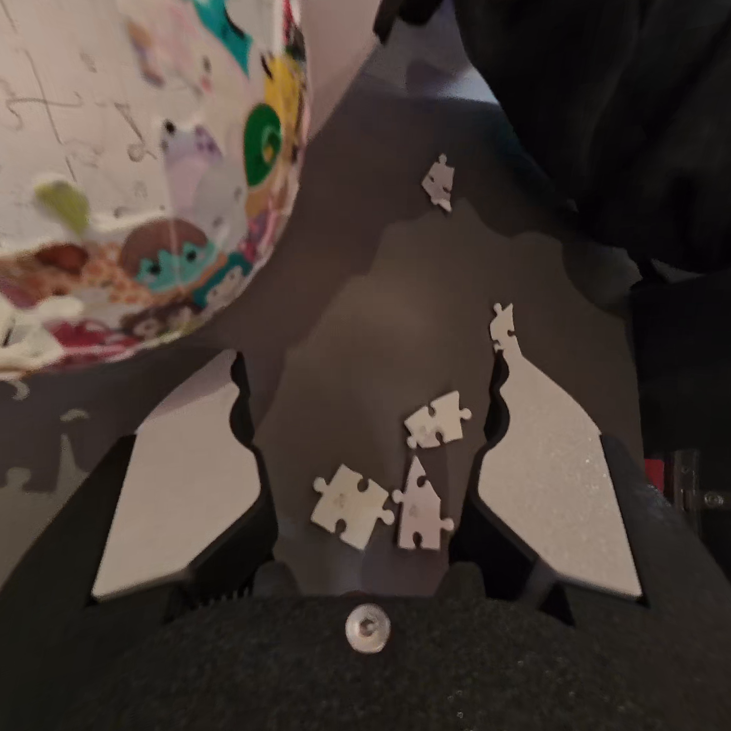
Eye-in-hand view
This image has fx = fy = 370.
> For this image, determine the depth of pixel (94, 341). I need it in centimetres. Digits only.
6.8
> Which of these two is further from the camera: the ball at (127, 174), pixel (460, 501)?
pixel (460, 501)
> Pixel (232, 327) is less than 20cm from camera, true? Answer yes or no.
Yes.
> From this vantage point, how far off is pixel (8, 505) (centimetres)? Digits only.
10.9
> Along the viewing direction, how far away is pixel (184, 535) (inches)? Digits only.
2.5
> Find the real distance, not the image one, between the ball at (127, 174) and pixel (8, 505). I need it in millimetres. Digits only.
113
